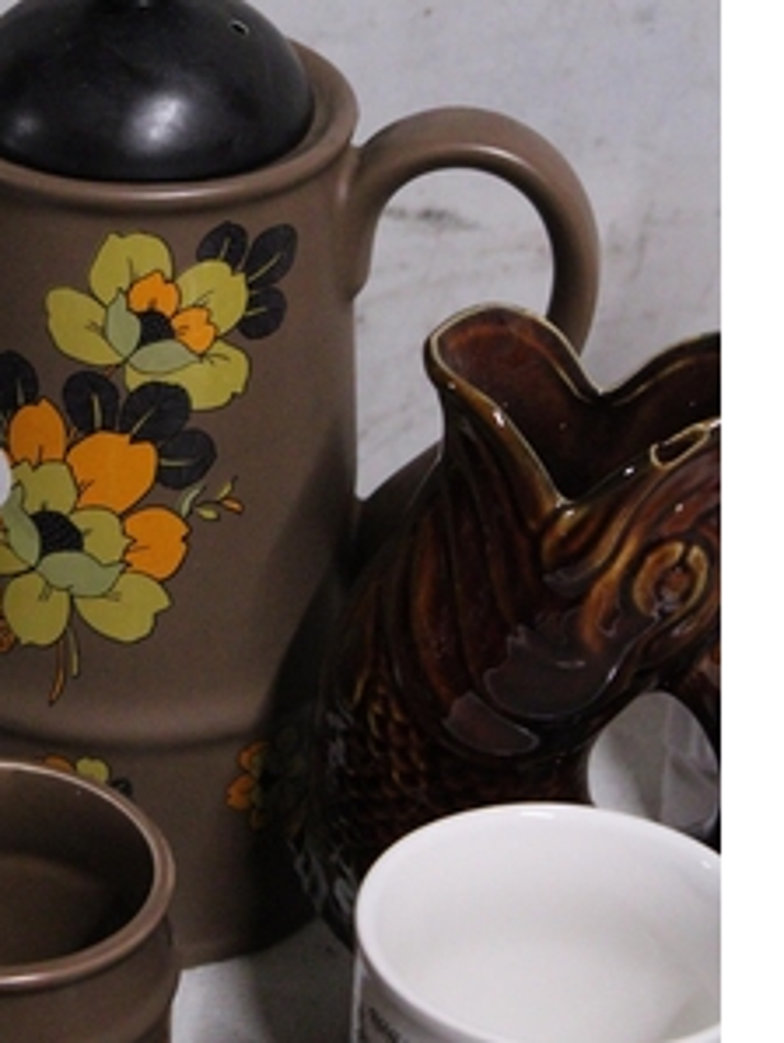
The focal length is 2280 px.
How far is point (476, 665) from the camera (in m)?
0.54
